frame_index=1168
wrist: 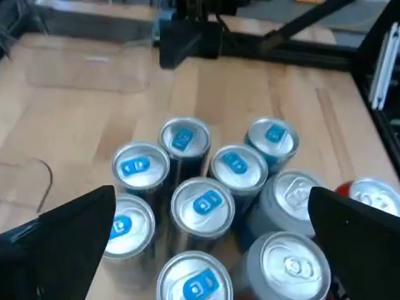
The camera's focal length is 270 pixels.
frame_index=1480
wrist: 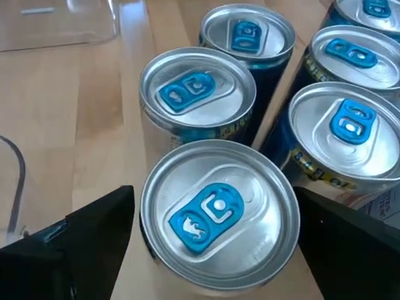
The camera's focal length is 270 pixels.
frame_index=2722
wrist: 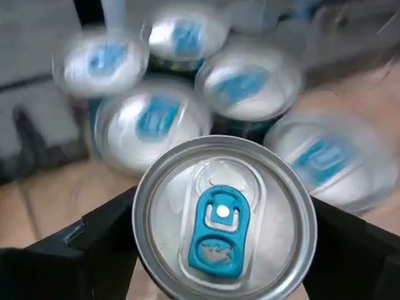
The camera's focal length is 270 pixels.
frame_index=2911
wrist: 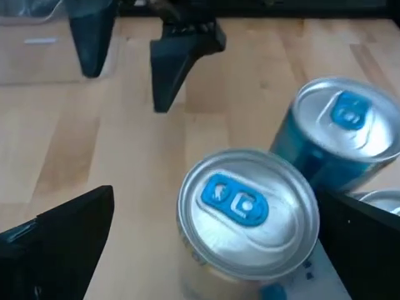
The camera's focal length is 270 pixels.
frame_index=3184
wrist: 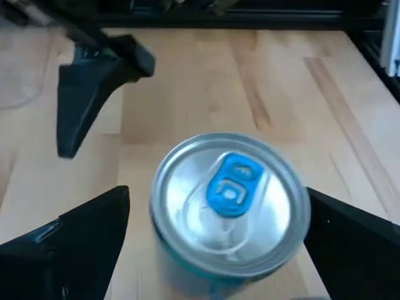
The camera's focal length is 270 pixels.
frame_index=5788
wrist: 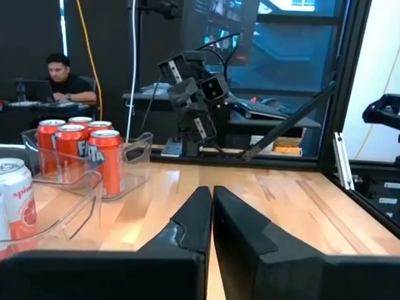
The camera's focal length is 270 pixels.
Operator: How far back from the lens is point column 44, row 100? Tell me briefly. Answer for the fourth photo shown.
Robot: It's 0.303 metres away.
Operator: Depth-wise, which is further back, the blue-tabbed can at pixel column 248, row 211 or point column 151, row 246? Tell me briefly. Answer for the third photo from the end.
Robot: I think point column 151, row 246.
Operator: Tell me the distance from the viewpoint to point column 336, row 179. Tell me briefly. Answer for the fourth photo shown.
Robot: Its depth is about 0.127 metres.
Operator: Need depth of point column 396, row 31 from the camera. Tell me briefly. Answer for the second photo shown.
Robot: Its depth is about 0.162 metres.
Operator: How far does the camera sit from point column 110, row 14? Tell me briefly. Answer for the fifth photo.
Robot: Around 0.363 metres.
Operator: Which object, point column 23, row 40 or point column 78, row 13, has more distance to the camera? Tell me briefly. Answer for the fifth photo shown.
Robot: I'd go with point column 23, row 40.
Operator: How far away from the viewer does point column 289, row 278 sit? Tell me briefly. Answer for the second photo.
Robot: 0.206 metres or so.
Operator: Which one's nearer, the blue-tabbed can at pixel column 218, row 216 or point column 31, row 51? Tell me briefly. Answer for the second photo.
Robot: I'd say the blue-tabbed can at pixel column 218, row 216.
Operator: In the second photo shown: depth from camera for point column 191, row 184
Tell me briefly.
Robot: About 0.095 metres from the camera.
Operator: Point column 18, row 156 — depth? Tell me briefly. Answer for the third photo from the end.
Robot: The depth is 0.258 metres.
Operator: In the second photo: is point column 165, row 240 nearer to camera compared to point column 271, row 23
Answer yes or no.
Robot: yes
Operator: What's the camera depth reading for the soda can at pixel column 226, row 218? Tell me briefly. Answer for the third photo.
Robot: Close to 0.081 metres.
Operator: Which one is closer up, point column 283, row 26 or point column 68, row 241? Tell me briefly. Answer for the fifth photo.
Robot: Point column 68, row 241 is nearer the lens.
